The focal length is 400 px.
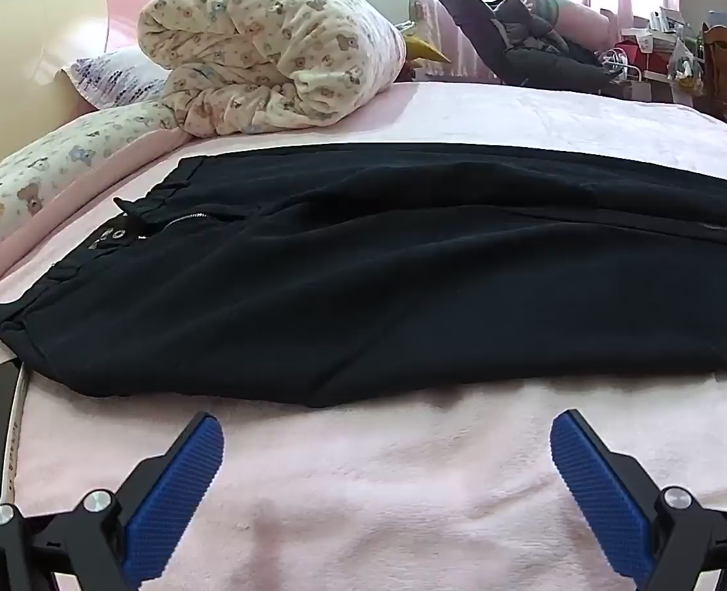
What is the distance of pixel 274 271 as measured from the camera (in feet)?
0.832

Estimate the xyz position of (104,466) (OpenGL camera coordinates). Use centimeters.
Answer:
(-12.4, -7.9, -14.5)

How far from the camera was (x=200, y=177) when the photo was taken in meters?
0.454

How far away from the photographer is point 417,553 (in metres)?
0.108

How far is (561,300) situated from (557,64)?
1.606 m

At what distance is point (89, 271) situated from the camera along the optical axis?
0.900 feet

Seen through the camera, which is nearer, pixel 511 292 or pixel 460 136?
pixel 511 292

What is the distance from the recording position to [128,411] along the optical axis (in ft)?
0.578

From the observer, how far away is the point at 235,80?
2.257 feet

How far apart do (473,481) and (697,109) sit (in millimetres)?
2462

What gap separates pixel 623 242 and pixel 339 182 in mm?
238

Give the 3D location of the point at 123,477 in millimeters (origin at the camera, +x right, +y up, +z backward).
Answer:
(-109, -80, -141)

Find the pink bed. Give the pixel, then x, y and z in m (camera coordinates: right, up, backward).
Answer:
[390,531], at (0.008, -0.078, -0.116)

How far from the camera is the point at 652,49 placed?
1377 millimetres

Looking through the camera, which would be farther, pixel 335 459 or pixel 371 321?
pixel 371 321

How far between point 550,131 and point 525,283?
50.8 centimetres

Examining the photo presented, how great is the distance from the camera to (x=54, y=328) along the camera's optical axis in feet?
0.721
